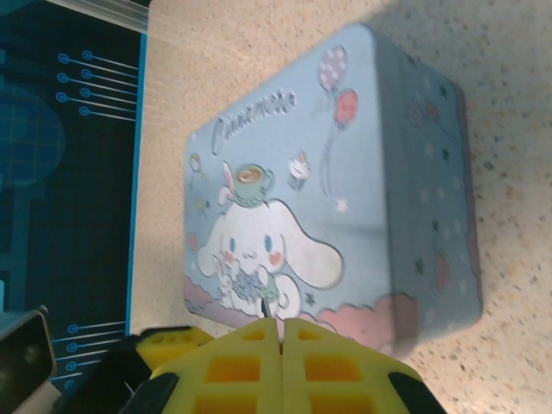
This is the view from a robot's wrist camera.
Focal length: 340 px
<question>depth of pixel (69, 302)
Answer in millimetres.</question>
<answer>I'd say 651 millimetres.</answer>
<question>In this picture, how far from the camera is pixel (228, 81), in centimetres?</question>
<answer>Maybe 36.7 centimetres.</answer>
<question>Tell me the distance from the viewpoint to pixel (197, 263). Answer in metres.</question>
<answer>0.229 metres.</answer>
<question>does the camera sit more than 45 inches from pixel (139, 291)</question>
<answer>no</answer>
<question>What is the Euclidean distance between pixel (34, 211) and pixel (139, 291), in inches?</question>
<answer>That's roughly 9.6 inches.</answer>
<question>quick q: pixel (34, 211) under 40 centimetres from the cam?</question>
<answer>no</answer>
